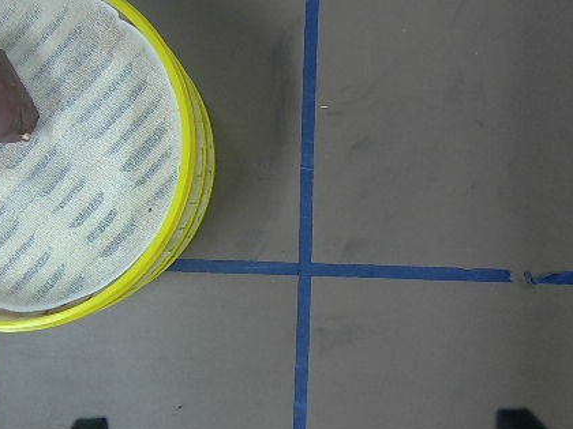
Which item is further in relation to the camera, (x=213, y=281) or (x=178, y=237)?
(x=213, y=281)

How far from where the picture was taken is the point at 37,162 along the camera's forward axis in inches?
15.59

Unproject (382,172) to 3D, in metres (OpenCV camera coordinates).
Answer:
(0.072, -0.032, 0.480)

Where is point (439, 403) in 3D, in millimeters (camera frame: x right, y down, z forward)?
(115, 142, 484)

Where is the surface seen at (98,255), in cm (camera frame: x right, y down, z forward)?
(-11.9, 2.6, 39.5)

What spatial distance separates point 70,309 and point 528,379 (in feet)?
1.10

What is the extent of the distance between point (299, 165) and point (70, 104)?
0.17 m

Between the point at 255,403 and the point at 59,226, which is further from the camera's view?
the point at 255,403

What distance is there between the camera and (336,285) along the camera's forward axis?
48.2 cm

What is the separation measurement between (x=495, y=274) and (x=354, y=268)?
0.10 metres

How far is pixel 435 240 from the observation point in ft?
1.58

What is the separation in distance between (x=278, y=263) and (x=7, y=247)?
193 mm

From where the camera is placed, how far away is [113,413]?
48.5cm

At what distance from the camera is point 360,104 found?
0.48 metres

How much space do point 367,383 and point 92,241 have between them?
23.2 cm

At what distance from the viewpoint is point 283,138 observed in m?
0.48

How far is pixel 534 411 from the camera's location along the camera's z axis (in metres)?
0.48

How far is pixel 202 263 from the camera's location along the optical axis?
0.48m

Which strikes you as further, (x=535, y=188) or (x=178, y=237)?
(x=535, y=188)

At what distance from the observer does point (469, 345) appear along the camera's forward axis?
48.2cm

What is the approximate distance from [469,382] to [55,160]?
1.109ft
